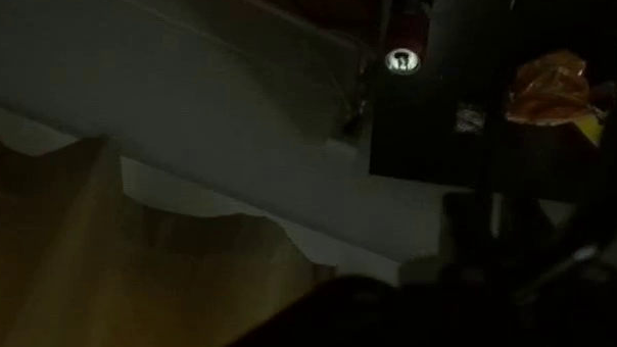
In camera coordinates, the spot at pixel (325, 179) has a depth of 1.64m.
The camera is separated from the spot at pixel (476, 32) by 1.20m.
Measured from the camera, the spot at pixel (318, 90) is 1.78m away.
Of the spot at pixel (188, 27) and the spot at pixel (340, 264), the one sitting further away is the spot at pixel (188, 27).
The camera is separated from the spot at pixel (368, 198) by 1.65m.
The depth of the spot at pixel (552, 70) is 1.18m.
